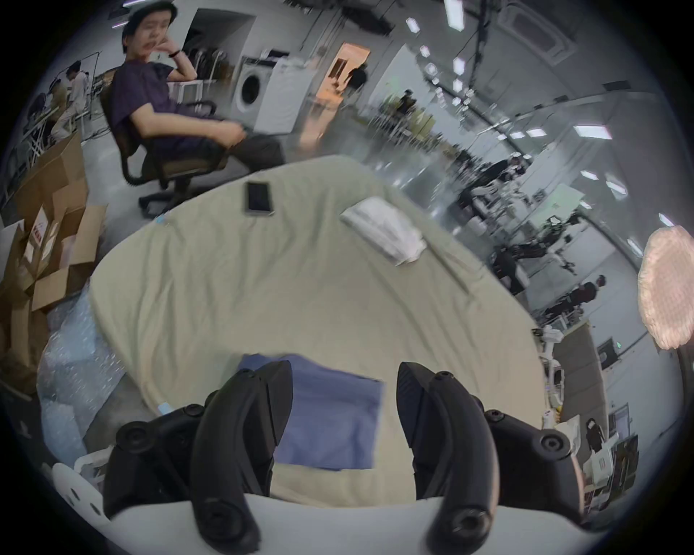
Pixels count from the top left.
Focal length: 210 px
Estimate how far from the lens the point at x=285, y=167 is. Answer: 0.654 m.
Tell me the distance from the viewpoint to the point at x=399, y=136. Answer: 4.494 m.
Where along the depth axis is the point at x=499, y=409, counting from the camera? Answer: 0.445 m.
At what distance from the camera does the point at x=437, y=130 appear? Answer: 4.840 m.
